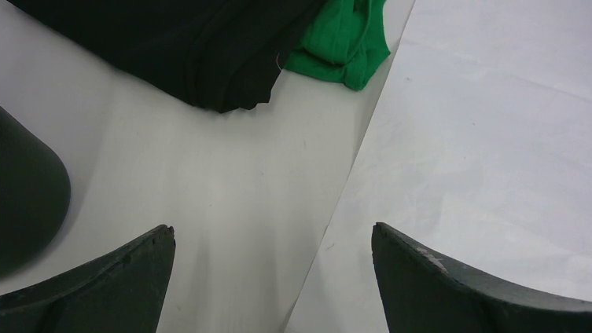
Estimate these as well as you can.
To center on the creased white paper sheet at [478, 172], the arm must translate right.
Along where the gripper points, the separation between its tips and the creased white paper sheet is seven centimetres.
